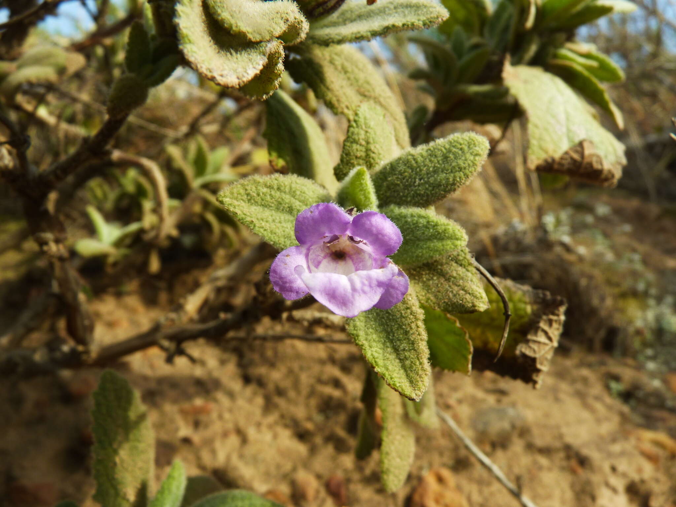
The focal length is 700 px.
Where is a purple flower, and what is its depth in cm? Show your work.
Pixel: (341, 261)
Endpoints: (279, 254), (407, 277)
Apparent size = √((407 - 279)² + (277 - 254)²) = 130 px
Actual size ≈ 2.2 cm
Depth = focal length × actual size / apparent size = 700 × 2.2 / 130 = 11.8 cm
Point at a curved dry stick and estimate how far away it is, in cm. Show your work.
Pixel: (501, 298)
Endpoints: (474, 259), (501, 352)
Apparent size = √((501 - 474)² + (352 - 259)²) = 97 px
Actual size ≈ 1.9 cm
Depth = focal length × actual size / apparent size = 700 × 1.9 / 97 = 13.7 cm
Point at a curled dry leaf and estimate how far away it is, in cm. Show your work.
Pixel: (523, 332)
Endpoints: (474, 368), (560, 297)
Apparent size = √((560 - 474)² + (368 - 297)²) = 112 px
Actual size ≈ 2.5 cm
Depth = focal length × actual size / apparent size = 700 × 2.5 / 112 = 15.6 cm
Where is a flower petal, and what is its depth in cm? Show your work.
Pixel: (348, 288)
Endpoints: (310, 290), (388, 285)
Apparent size = √((388 - 310)² + (290 - 285)²) = 78 px
Actual size ≈ 1.3 cm
Depth = focal length × actual size / apparent size = 700 × 1.3 / 78 = 11.7 cm
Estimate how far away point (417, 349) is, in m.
0.123
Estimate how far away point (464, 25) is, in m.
0.201
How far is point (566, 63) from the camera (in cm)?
18.2
